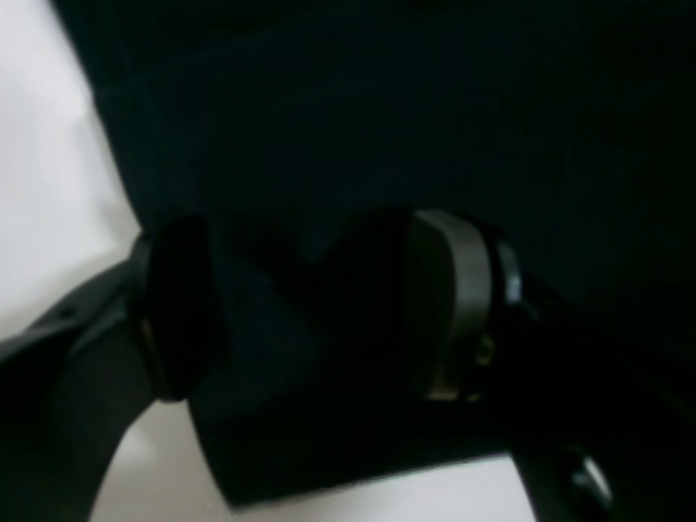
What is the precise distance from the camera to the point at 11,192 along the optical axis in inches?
4.78

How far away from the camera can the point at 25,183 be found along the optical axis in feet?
0.40

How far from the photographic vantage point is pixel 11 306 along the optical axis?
12.7 cm

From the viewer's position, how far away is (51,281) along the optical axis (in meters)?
0.13

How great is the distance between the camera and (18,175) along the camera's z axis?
12.1 cm

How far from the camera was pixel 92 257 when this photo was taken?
127 mm

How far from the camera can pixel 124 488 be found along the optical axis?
0.13 metres

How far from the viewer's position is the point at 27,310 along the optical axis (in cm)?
12.7

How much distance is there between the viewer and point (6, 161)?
12.0cm
